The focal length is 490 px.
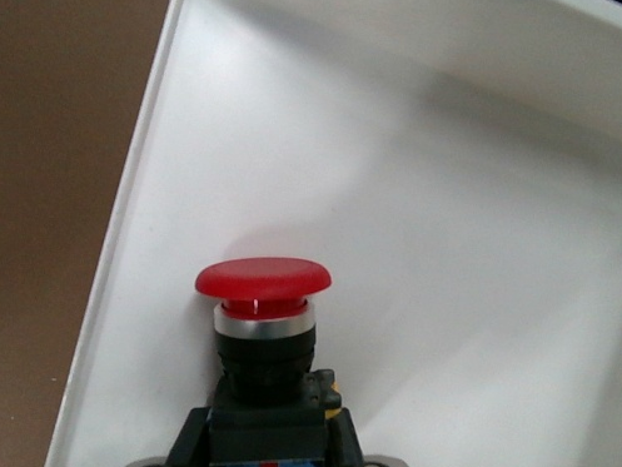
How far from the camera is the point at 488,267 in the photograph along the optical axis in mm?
175

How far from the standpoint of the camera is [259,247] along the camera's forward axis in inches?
6.24

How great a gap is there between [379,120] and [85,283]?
0.221 m

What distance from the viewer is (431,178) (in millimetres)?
168

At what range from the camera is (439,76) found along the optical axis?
0.166 metres

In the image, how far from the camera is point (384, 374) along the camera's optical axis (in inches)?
6.80

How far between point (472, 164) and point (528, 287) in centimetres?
5.1

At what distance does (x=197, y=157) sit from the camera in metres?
0.151

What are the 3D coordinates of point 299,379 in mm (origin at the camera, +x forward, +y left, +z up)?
(136, 3, -42)

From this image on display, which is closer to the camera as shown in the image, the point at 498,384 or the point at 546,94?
the point at 546,94

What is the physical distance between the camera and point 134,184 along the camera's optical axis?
14.6 centimetres

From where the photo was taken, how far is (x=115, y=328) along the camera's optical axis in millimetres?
150

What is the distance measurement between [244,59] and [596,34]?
0.095 meters

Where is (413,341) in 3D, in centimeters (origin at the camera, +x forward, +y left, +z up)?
(17.3, -3.7, -3.9)

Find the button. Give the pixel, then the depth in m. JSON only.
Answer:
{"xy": [263, 279], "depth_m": 0.128}

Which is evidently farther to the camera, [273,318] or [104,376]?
[104,376]

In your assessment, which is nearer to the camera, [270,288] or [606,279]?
[270,288]

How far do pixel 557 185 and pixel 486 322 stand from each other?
0.056 m
